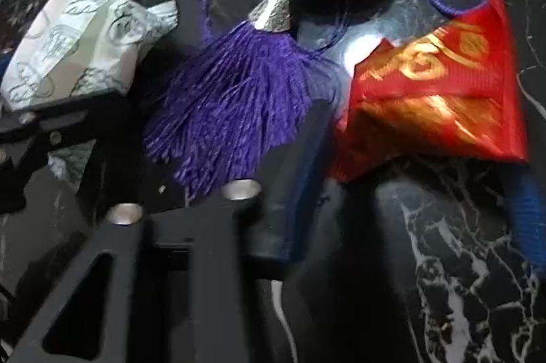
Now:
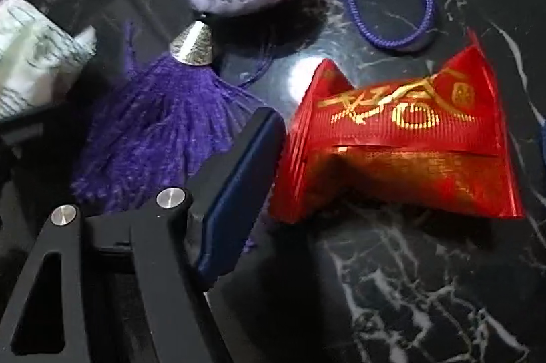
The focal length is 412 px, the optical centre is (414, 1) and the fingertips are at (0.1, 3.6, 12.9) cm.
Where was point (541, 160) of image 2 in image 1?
out of view
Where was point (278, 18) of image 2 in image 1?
out of view
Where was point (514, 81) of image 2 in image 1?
out of view
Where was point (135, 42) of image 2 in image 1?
[211, 13]
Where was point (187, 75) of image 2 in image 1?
[266, 41]
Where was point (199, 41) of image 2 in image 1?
[277, 9]
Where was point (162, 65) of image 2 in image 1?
[241, 32]
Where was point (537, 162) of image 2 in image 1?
out of view
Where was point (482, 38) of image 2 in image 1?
[543, 9]
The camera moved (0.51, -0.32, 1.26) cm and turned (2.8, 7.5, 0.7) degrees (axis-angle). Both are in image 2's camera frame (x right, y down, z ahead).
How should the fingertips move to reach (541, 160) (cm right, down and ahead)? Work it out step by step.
Match in image 1: out of view, so can't triangulate
Depth by eye ~ 11.5 cm
Right of the camera ~ 3.9 cm
Down from the camera ~ 4.9 cm
Offset = (right, down, depth) - fingertips = (3.9, 4.9, 11.5) - (0.1, 3.6, 12.9) = (3.8, 1.3, -1.4) cm
Would the fingertips close on that exact spot? maybe
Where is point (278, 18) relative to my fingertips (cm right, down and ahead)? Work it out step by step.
Match in image 1: out of view, so can't triangulate
Depth by eye ~ 15.7 cm
Right of the camera ~ -5.4 cm
Down from the camera ~ 0.7 cm
Offset = (right, down, depth) - fingertips = (-5.4, 0.7, 15.7) - (0.1, 3.6, 12.9) = (-5.5, -2.9, 2.8) cm
Would the fingertips close on that exact spot? no
